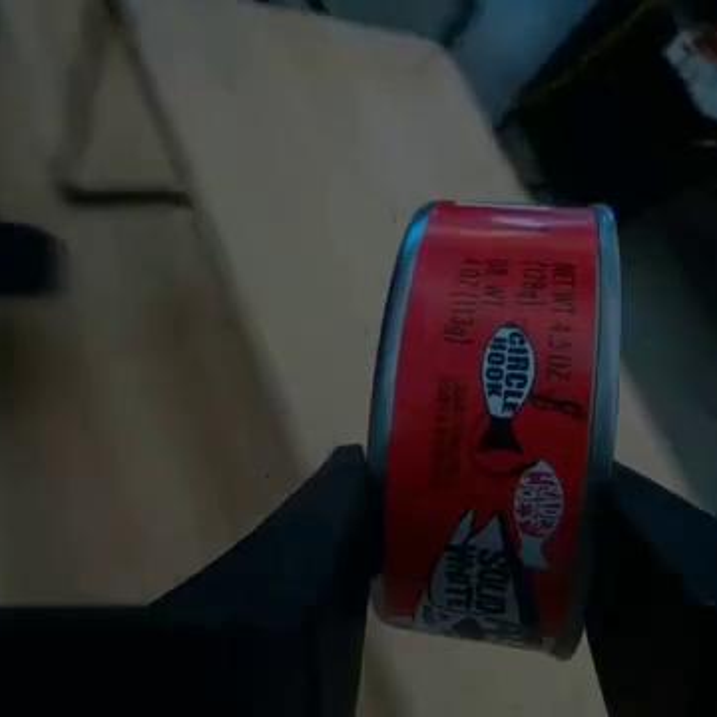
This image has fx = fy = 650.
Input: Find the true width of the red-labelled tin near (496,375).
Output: 3.3 cm
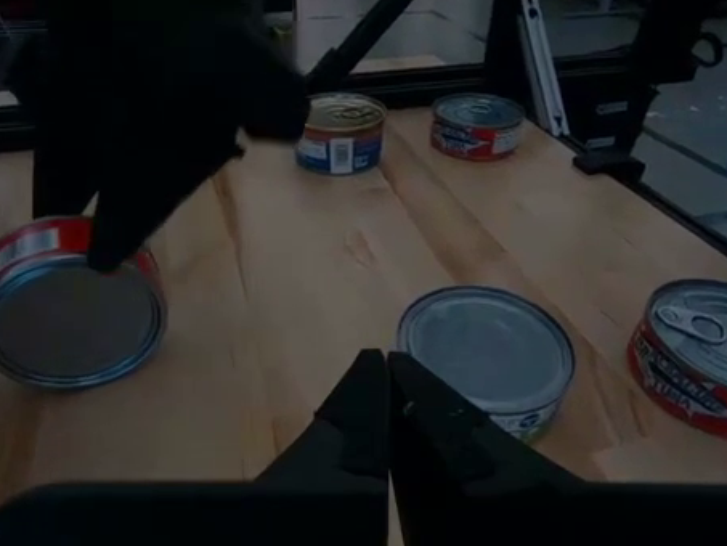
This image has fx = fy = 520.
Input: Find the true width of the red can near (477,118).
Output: 8.1 cm
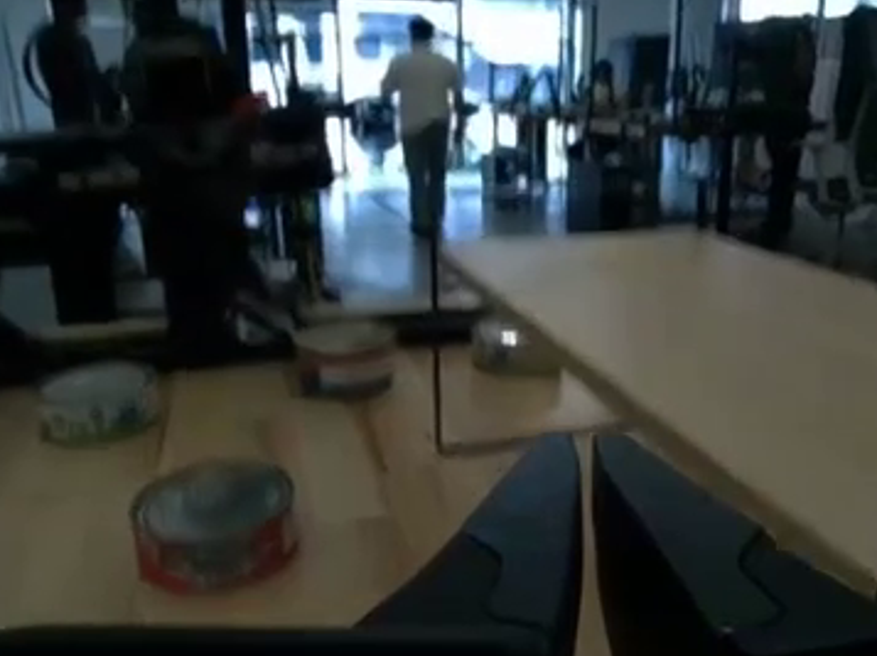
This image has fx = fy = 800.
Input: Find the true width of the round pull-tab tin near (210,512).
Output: 7.8 cm
